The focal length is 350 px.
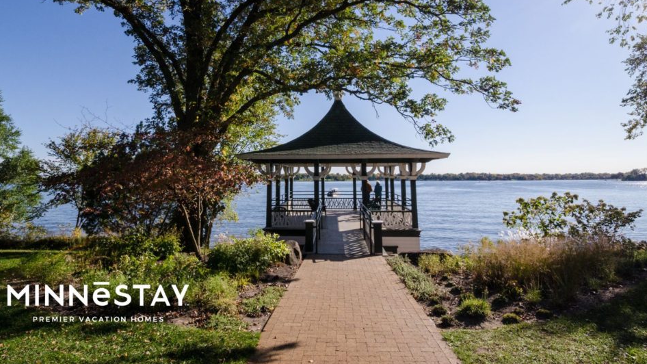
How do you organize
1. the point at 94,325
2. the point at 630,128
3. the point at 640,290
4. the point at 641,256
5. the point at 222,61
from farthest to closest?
1. the point at 630,128
2. the point at 222,61
3. the point at 641,256
4. the point at 640,290
5. the point at 94,325

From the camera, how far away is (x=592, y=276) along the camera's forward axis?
7.38 metres

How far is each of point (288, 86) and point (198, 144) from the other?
11.1 feet

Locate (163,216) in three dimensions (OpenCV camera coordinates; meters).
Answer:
(-4.58, 0.99, 9.76)

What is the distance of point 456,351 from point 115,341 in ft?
15.4

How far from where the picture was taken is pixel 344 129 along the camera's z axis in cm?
1733

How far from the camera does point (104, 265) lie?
7.99m

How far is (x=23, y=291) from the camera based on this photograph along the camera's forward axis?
274 inches

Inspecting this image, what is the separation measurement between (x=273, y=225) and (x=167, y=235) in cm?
599

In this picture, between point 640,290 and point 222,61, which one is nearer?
point 640,290

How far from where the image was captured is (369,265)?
9900 mm

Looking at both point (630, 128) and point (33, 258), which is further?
point (630, 128)

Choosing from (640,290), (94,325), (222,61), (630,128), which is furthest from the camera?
(630,128)

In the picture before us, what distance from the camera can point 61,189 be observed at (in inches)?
293

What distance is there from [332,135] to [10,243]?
17.4 meters

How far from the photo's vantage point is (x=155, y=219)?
9.53 metres

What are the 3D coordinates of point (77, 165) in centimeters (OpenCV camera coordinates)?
(-1089, -74, 1503)

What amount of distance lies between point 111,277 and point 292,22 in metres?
8.87

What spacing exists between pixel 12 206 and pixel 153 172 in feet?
107

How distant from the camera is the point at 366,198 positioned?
15.9m

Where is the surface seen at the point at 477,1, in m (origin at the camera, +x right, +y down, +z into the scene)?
(4.48, -5.25, 10.09)

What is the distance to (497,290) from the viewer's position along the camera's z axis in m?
7.29

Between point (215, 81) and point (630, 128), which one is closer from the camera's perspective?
point (215, 81)
